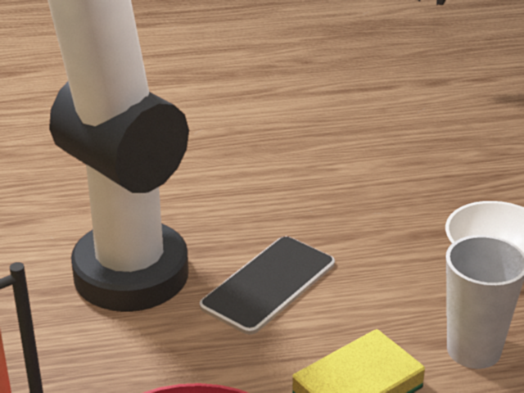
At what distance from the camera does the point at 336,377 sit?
1032mm

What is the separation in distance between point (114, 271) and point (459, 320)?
0.34 metres

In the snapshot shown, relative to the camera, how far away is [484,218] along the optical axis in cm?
124.6

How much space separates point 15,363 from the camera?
42.74 inches

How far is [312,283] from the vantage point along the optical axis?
1177 millimetres

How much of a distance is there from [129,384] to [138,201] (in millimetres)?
174

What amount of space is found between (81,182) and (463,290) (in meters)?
0.51

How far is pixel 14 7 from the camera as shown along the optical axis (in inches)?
67.59

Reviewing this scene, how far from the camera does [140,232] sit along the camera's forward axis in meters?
1.12

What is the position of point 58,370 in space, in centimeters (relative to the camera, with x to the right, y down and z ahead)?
(-19.2, 16.4, 107.7)

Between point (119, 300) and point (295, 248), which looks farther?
point (295, 248)

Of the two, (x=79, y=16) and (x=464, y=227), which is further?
(x=464, y=227)

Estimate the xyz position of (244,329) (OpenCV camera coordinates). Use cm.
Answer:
(-1.7, 13.0, 111.5)

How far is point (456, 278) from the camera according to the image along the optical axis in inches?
40.30

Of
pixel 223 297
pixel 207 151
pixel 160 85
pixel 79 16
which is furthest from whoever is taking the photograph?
pixel 160 85

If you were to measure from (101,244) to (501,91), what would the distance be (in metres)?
0.63

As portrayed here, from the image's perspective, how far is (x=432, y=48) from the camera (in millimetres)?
1609
